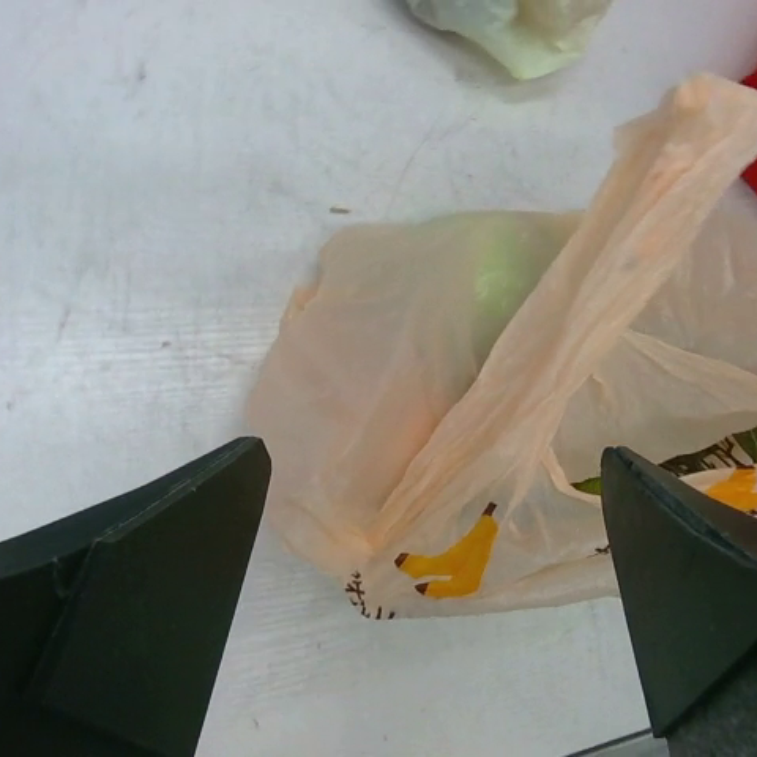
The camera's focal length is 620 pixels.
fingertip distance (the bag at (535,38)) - 33.7 cm
